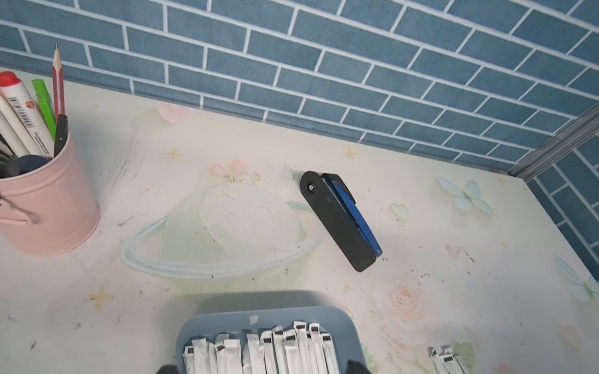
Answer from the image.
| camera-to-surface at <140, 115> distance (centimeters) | 42 |
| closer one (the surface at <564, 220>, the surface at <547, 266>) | surface at <547, 266> |
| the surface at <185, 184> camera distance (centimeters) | 37 |
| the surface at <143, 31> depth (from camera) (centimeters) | 42 |
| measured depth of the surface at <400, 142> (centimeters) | 66 |
